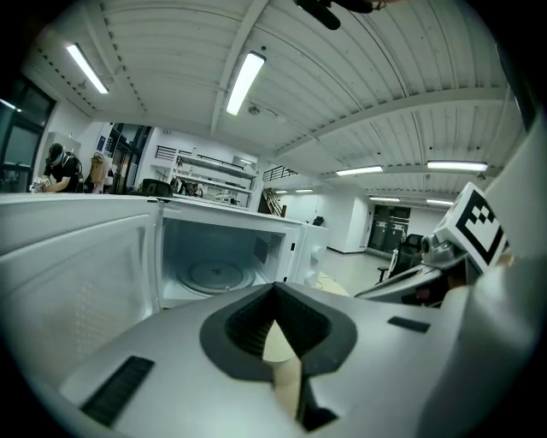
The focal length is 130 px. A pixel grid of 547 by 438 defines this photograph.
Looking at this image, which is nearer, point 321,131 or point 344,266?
point 321,131

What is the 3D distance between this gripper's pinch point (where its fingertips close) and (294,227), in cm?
24.7

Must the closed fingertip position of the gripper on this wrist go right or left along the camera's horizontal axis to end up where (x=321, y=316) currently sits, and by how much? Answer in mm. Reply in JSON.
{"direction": "right", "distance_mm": 18}

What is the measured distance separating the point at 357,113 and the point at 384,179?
2.88 m

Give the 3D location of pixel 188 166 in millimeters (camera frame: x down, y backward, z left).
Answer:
(-1246, -2544, 1935)

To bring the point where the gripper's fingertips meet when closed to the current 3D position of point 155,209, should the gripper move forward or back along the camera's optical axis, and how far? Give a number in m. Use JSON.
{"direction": "forward", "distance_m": 0.067}

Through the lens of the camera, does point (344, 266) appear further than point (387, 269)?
Yes

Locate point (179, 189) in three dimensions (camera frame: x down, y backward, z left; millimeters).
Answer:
(-746, -2670, 2245)

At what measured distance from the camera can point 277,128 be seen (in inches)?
101.12

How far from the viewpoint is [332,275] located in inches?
99.01

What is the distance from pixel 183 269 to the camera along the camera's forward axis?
0.34 m

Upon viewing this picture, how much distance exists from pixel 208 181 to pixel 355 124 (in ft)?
10.08

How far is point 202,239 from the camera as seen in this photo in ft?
1.53

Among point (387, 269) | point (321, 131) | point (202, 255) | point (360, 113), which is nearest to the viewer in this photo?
point (202, 255)

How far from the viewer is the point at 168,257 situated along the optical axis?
32.3 cm

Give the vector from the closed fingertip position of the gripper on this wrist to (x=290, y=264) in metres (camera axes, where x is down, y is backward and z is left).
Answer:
(0.075, -0.253, -0.042)

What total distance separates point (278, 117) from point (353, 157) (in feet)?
7.59

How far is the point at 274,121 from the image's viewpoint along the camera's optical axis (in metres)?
2.33

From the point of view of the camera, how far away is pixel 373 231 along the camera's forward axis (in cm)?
480.6

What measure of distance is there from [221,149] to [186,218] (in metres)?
5.02

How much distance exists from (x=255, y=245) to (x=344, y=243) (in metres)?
4.88

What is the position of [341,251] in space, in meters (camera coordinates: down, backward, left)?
(1.199, -4.541, -2.618)

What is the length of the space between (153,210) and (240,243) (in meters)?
0.39

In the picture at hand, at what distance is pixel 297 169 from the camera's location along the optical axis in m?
4.17

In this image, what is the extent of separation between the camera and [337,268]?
2.96 meters

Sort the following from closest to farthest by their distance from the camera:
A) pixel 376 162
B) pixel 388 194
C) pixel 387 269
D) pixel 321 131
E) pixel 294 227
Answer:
pixel 294 227
pixel 387 269
pixel 321 131
pixel 376 162
pixel 388 194
